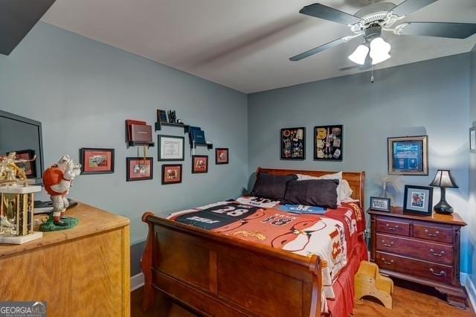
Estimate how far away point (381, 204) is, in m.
2.816
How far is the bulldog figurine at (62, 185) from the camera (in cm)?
93.3
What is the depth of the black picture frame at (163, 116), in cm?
288.3
